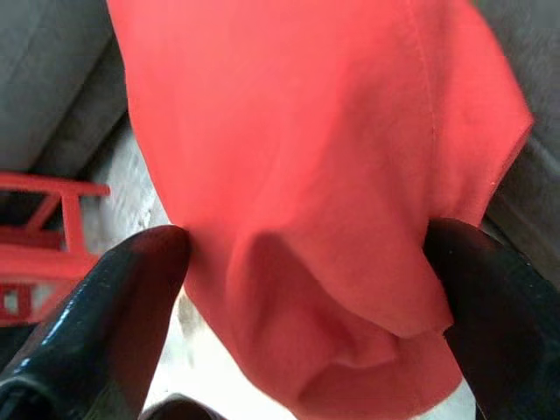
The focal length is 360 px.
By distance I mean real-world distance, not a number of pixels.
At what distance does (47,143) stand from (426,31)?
39.10 inches

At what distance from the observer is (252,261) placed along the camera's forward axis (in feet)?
0.250

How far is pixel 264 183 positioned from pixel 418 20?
5.0 cm

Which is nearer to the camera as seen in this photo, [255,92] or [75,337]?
[75,337]

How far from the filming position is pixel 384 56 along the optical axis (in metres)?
0.075

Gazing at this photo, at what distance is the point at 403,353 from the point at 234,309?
4.6cm

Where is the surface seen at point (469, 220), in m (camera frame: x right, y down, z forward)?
(0.051, 0.004, 0.094)

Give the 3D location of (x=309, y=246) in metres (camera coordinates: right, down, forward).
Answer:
(0.006, 0.008, 0.072)

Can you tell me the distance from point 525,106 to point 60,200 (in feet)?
3.738

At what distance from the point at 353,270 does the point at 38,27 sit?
31.74 inches

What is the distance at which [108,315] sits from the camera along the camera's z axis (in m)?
0.061

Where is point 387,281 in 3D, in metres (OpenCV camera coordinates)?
(0.023, 0.016, 0.075)

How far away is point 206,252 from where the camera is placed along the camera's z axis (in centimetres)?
9.7

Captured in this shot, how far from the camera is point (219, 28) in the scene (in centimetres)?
9.4

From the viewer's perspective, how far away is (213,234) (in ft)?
0.310

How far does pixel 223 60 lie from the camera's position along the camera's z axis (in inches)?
3.56

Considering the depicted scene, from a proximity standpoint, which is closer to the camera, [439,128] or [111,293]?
[111,293]

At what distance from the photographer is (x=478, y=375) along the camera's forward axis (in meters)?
0.073

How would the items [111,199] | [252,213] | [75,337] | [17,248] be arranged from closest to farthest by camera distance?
[75,337] < [252,213] < [17,248] < [111,199]

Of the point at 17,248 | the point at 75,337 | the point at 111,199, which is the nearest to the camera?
the point at 75,337

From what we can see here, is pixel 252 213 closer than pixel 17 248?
Yes

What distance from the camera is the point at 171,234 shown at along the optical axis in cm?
9.0

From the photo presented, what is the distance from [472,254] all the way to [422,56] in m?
0.045
